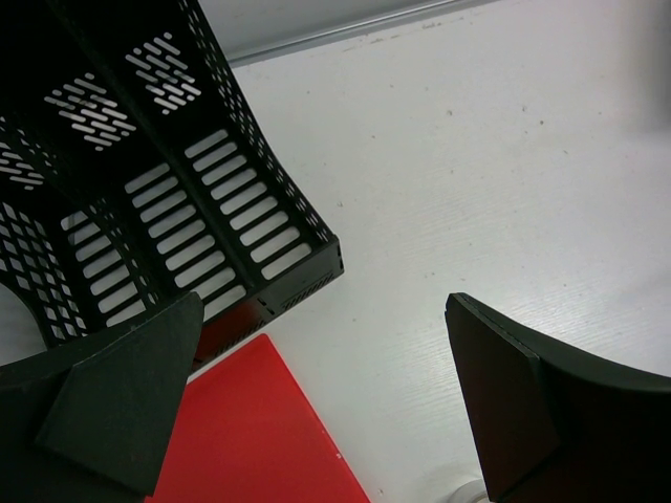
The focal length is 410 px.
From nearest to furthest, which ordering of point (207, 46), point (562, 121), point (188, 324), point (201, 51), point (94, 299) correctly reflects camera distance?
point (188, 324) → point (207, 46) → point (201, 51) → point (94, 299) → point (562, 121)

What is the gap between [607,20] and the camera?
520mm

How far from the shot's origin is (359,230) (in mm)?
441

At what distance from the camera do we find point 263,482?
0.354 m

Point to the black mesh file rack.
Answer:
[157, 199]

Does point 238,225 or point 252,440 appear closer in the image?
point 252,440

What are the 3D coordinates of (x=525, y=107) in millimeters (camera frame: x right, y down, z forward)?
(222, -178, 482)

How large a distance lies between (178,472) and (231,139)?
35.8 centimetres

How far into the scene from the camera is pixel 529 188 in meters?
0.443

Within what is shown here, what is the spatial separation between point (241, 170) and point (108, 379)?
409 millimetres

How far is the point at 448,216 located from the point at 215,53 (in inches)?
10.70

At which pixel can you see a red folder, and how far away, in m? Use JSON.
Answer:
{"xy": [252, 441], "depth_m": 0.367}

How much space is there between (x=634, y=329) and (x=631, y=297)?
0.105ft

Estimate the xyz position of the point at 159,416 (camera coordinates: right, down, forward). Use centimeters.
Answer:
(-5.1, 4.6, 11.6)

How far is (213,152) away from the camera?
1.604 ft

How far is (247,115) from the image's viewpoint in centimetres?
37.2

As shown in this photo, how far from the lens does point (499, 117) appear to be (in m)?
0.479

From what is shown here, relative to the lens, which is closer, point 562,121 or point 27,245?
point 27,245

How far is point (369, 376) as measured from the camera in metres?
0.385
